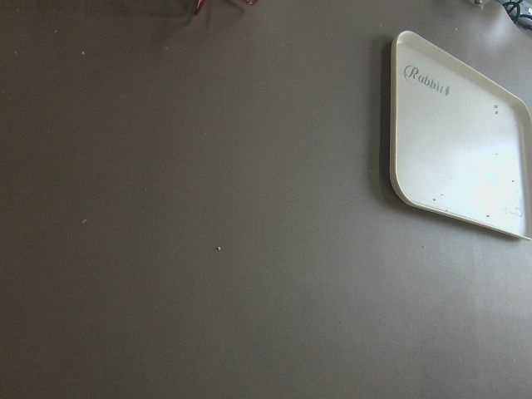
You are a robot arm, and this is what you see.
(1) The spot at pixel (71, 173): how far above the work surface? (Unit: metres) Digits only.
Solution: 0.000
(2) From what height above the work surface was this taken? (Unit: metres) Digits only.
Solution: 0.285
